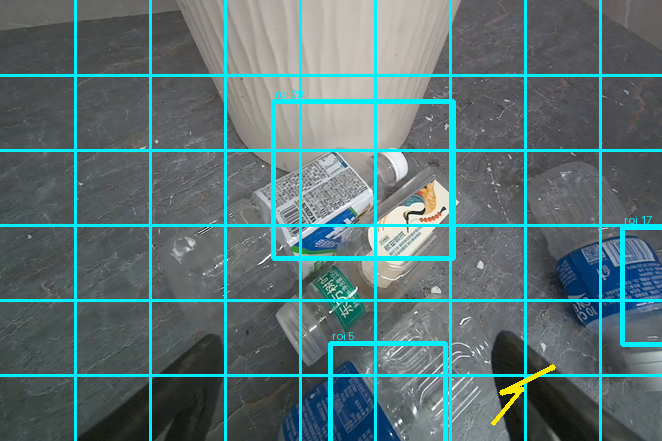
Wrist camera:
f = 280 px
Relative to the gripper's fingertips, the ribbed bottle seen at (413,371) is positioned 3.1 cm right, 6.3 cm down and 3.4 cm forward.
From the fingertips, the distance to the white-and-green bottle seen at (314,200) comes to 11.9 cm.
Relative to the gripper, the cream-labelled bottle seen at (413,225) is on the right.
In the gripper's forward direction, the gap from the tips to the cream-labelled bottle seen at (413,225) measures 10.6 cm.
